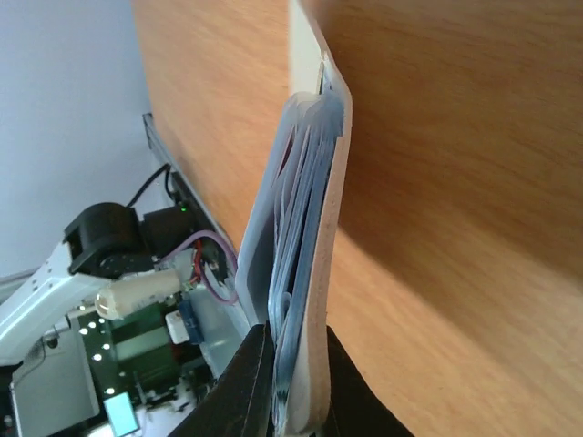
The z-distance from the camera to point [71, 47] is 57.4 cm.
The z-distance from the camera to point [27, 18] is 52.9 cm.
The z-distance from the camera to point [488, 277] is 11.8 cm.
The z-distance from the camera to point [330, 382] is 6.3 cm.
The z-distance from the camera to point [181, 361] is 350.1 cm.
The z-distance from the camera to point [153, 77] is 51.9 cm.
